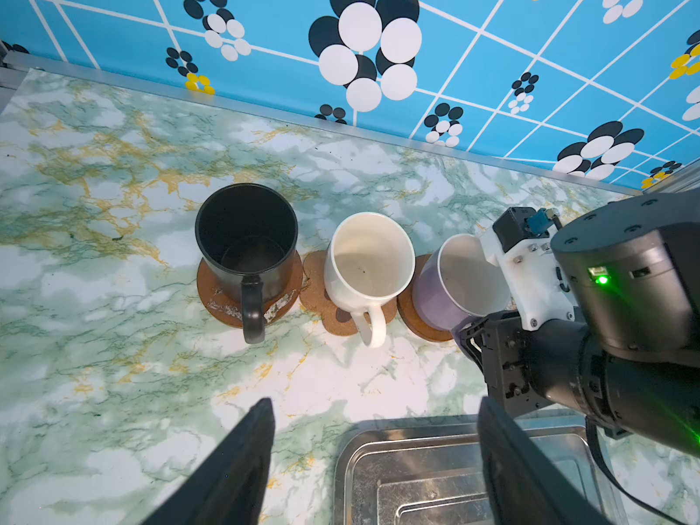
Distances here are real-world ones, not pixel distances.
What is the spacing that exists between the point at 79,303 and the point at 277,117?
317mm

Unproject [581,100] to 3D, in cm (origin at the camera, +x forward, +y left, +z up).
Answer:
(45.0, -38.8, 25.3)

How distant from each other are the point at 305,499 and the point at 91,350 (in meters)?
0.238

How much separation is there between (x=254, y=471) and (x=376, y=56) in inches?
17.81

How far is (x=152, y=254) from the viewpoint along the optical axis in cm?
33.3

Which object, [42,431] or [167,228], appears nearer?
[42,431]

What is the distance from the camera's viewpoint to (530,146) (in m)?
0.538

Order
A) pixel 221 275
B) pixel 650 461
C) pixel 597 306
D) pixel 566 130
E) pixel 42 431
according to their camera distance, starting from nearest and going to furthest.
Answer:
pixel 597 306
pixel 221 275
pixel 42 431
pixel 650 461
pixel 566 130

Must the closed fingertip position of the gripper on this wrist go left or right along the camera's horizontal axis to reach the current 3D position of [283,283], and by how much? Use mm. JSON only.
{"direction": "left", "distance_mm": 73}

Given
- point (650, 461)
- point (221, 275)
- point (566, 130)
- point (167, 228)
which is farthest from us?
point (566, 130)

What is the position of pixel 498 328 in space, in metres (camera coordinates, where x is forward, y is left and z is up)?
(0.217, -0.113, -0.046)

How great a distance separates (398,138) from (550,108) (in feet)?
0.855

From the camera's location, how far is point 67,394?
0.921 feet

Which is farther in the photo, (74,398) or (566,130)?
(566,130)

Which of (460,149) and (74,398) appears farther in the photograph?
(460,149)

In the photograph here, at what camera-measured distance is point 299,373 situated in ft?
1.074

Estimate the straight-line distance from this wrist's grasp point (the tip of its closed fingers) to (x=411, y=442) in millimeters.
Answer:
271

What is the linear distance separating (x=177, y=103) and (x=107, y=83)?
3.18 inches

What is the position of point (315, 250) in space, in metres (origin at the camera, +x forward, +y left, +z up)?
(0.382, 0.041, 0.016)

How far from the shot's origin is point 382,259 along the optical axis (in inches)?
12.94

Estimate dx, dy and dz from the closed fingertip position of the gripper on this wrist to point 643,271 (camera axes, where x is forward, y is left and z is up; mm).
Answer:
(17, -115, 42)

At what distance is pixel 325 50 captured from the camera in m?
0.390

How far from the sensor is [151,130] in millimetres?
383

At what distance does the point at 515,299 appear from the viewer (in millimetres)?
227

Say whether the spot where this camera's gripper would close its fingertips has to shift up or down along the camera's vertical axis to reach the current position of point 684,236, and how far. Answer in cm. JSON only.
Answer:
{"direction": "up", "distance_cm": 5.4}

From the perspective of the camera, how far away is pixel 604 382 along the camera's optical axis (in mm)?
157

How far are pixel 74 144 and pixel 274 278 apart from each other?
0.968 feet
